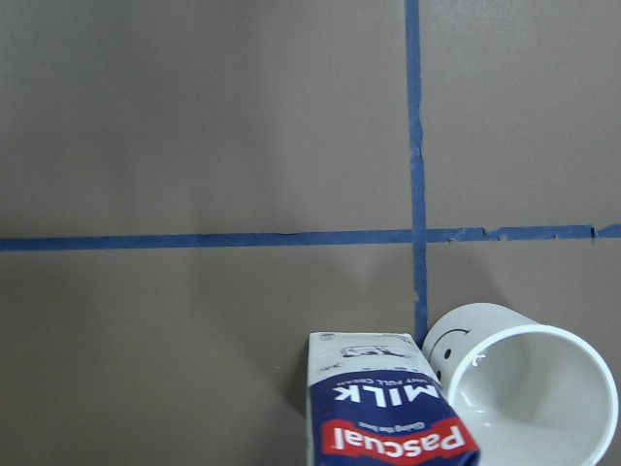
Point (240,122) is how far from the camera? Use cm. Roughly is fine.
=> 32
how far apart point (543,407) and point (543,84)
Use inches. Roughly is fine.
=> 9
